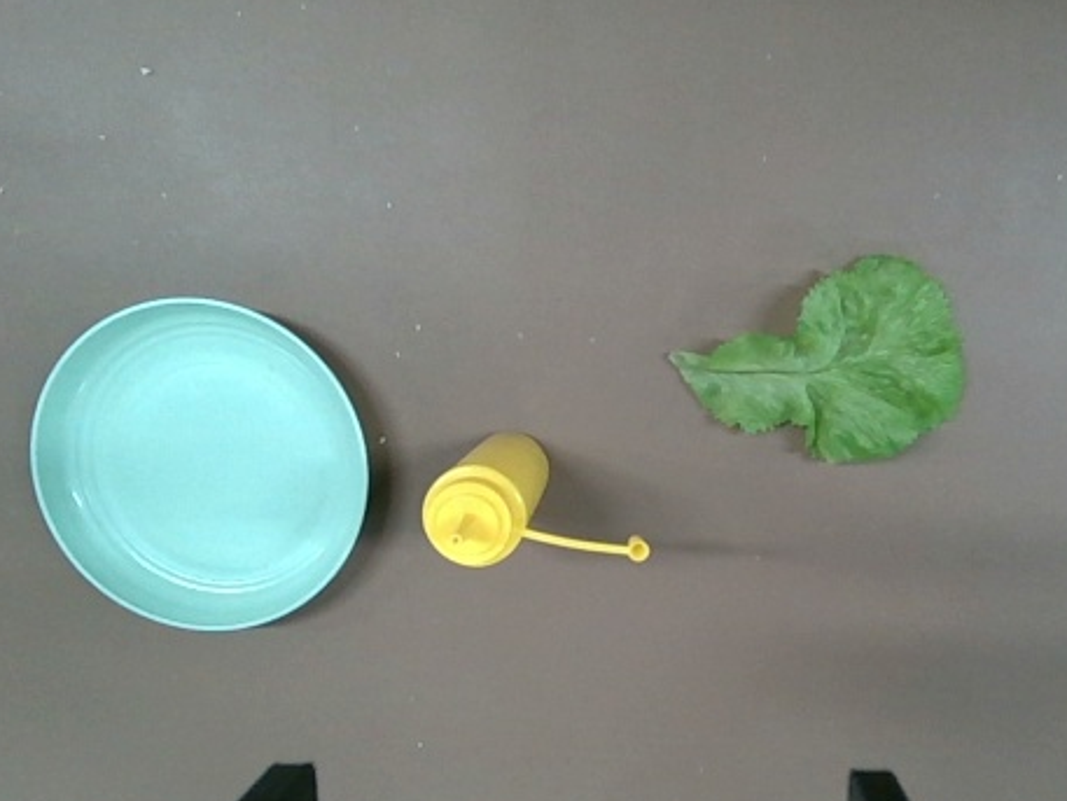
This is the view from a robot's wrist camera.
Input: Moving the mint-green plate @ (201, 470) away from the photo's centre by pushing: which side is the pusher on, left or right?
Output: right
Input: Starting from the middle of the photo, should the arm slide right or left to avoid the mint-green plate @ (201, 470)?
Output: right
